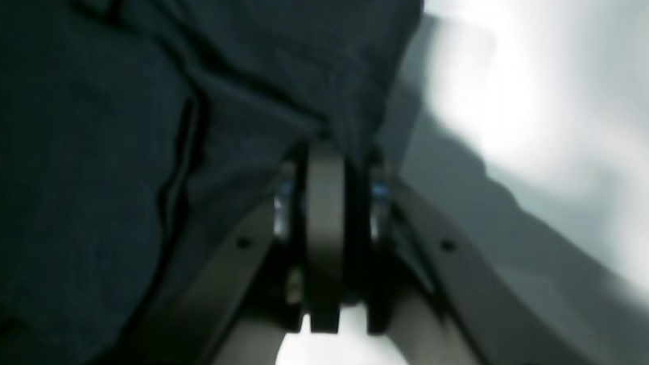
Pixel [264, 127]: less than 90 mm from camera? Yes or no?
No
Pixel [431, 172]: less than 200 mm from camera? Yes or no?
Yes
Pixel [413, 159]: less than 80 mm from camera? Yes or no?
No
Pixel [186, 47]: less than 300 mm from camera? Yes or no?
Yes
Pixel [183, 234]: less than 400 mm from camera? Yes or no?
Yes
Pixel [563, 171]: less than 60 mm from camera? Yes or no?
No
How far is pixel [442, 249] from me, looking through this camera?
Approximately 83 mm
distance from pixel [563, 171] to pixel [264, 127]?
Approximately 92 mm
